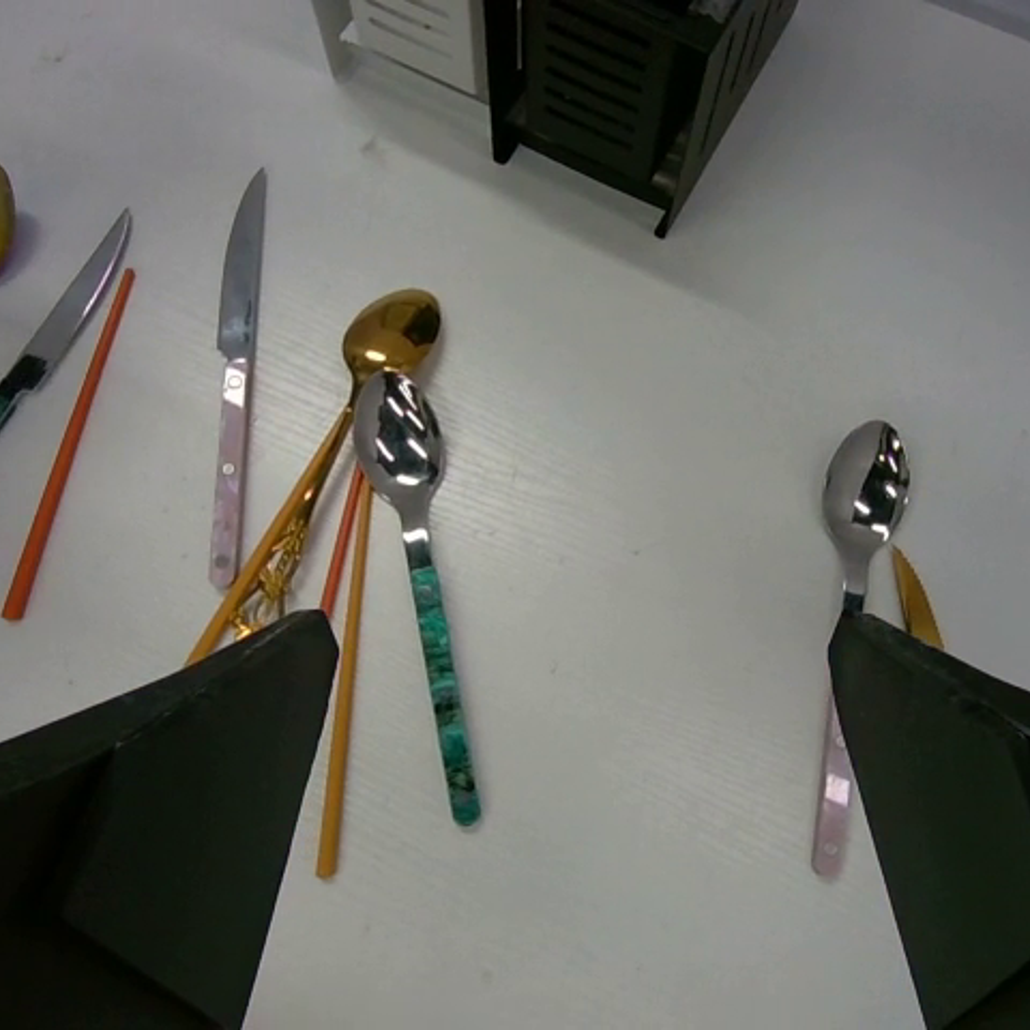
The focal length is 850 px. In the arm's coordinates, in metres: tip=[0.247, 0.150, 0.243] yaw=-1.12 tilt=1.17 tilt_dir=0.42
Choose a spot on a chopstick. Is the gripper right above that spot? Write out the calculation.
Chopstick: at (37, 537)
Going straight down, the gripper lands at: (554, 726)
Error right in the picture ≈ -0.243 m
Error up in the picture ≈ 0.085 m
Picture right, in the arm's axes = (cos(yaw), sin(yaw)) = (cos(-1.12), sin(-1.12)) = (0.436, -0.900)
Picture up, in the arm's axes = (-sin(yaw), cos(yaw)) = (0.900, 0.436)
Move = error right × picture right + error up × picture up = -0.243 × (0.436, -0.900) + 0.085 × (0.900, 0.436) = (-0.029, 0.256) m
Target = tip + move = (0.247, 0.150) + (-0.029, 0.256) = (0.218, 0.406) m
Distance to move = √((-0.029)² + 0.256²) = 0.258 m
Lined up (within 0.02 m)? 0.258 ≥ 0.02, so no
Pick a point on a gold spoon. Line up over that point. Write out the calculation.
Gold spoon: at (395, 331)
Going straight down, the gripper lands at: (554, 726)
Error right in the picture ≈ -0.080 m
Error up in the picture ≈ 0.192 m
Picture right, in the arm's axes = (cos(yaw), sin(yaw)) = (cos(-1.12), sin(-1.12)) = (0.436, -0.900)
Picture up, in the arm's axes = (-sin(yaw), cos(yaw)) = (0.900, 0.436)
Move = error right × picture right + error up × picture up = -0.080 × (0.436, -0.900) + 0.192 × (0.900, 0.436) = (0.138, 0.156) m
Target = tip + move = (0.247, 0.150) + (0.138, 0.156) = (0.385, 0.306) m
Distance to move = √(0.138² + 0.156²) = 0.208 m
Lined up before the move (within 0.02 m)? 0.208 ≥ 0.02, so no
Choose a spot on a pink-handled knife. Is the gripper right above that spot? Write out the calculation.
Pink-handled knife: at (237, 322)
Going straight down, the gripper lands at: (554, 726)
Error right in the picture ≈ -0.164 m
Error up in the picture ≈ 0.200 m
Picture right, in the arm's axes = (cos(yaw), sin(yaw)) = (cos(-1.12), sin(-1.12)) = (0.436, -0.900)
Picture up, in the arm's axes = (-sin(yaw), cos(yaw)) = (0.900, 0.436)
Move = error right × picture right + error up × picture up = -0.164 × (0.436, -0.900) + 0.200 × (0.900, 0.436) = (0.108, 0.235) m
Target = tip + move = (0.247, 0.150) + (0.108, 0.235) = (0.355, 0.385) m
Distance to move = √(0.108² + 0.235²) = 0.259 m
Lined up (within 0.02 m)? 0.259 ≥ 0.02, so no
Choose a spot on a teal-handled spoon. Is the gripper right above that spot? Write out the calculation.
Teal-handled spoon: at (400, 449)
Going straight down, the gripper lands at: (554, 726)
Error right in the picture ≈ -0.072 m
Error up in the picture ≈ 0.124 m
Picture right, in the arm's axes = (cos(yaw), sin(yaw)) = (cos(-1.12), sin(-1.12)) = (0.436, -0.900)
Picture up, in the arm's axes = (-sin(yaw), cos(yaw)) = (0.900, 0.436)
Move = error right × picture right + error up × picture up = -0.072 × (0.436, -0.900) + 0.124 × (0.900, 0.436) = (0.080, 0.119) m
Target = tip + move = (0.247, 0.150) + (0.080, 0.119) = (0.327, 0.269) m
Distance to move = √(0.080² + 0.119²) = 0.143 m
Lined up (within 0.02 m)? 0.143 ≥ 0.02, so no
